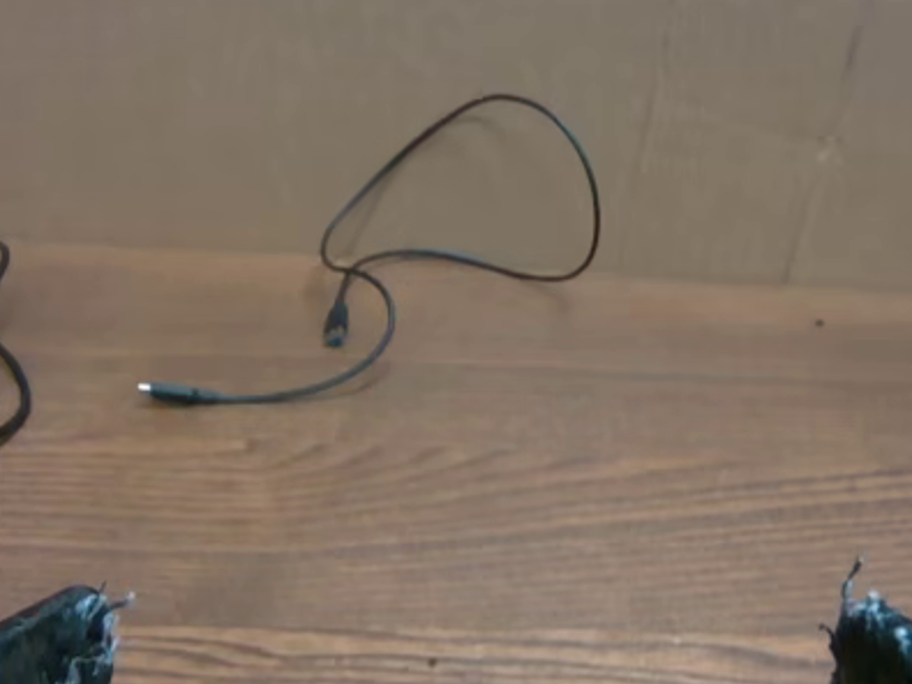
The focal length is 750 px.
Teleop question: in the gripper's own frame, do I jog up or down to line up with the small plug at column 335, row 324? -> It's down in the gripper's frame.
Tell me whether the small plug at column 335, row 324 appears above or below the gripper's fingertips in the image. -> In the image, the small plug at column 335, row 324 is above the gripper's fingertips.
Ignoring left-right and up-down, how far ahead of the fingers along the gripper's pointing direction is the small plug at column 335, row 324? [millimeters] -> About 394 millimeters, forward only.
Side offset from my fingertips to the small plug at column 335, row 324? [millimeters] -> Looks like 100 millimeters to the left.
